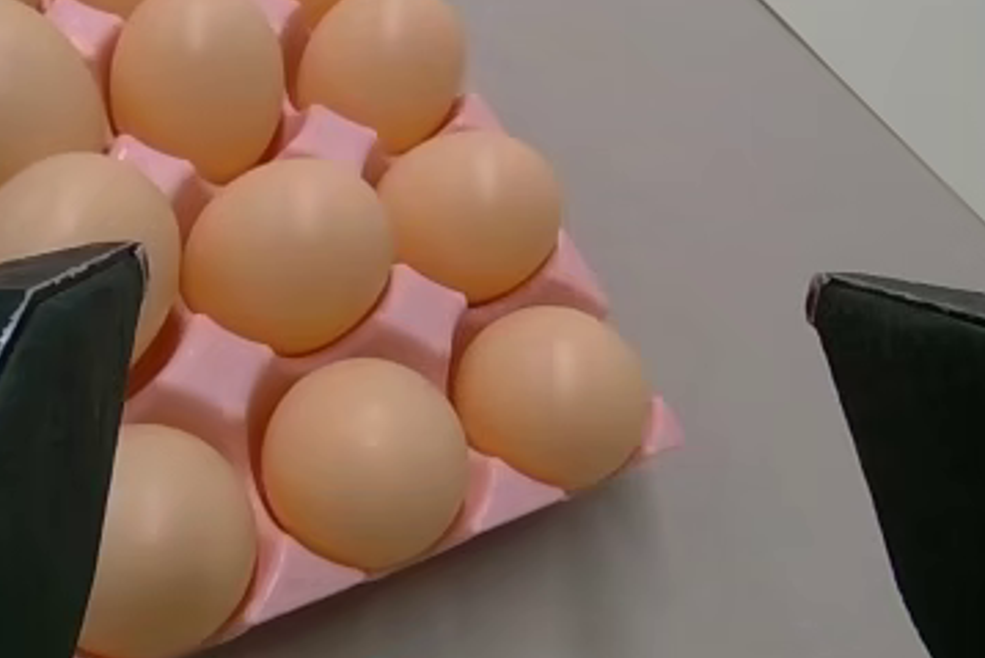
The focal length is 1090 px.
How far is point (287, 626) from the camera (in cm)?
20.9
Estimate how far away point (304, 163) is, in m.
0.229
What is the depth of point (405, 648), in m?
0.211
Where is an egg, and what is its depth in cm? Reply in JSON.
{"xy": [361, 444], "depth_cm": 19.5}
